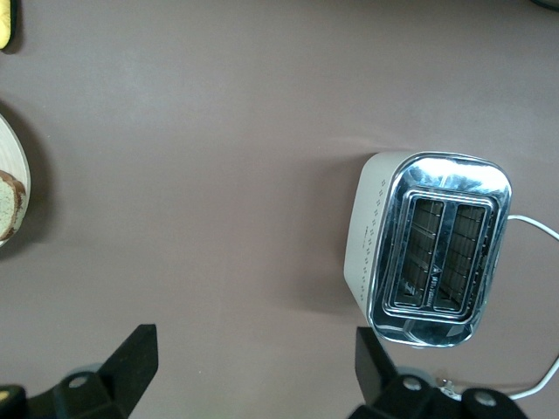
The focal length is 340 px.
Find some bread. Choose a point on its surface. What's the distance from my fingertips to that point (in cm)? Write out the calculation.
Where the fingertips would meet: pixel (259, 333), depth ≈ 16.4 cm
Bread: pixel (12, 189), depth ≈ 51.1 cm
Forward = object depth − fingertip depth = 51.1 − 16.4 = 34.7 cm
Right of the fingertips ≈ -40.0 cm
Down from the fingertips ≈ -9.2 cm
Distance = √(forward² + right² + down²) = √(34.7² + (-40.0)² + (-9.2)²) = 53.7 cm
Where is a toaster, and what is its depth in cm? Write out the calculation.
Pixel: (428, 223)
Edges: (401, 342), (443, 151)
Apparent size = √((443 − 401)² + (342 − 151)²) = 196 px
Actual size ≈ 24.5 cm
Depth = focal length × actual size ÷ apparent size = 340 × 24.5 ÷ 196 = 42.5 cm
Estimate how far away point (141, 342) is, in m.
0.133
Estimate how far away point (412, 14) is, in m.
0.533
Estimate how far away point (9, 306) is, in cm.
60.3
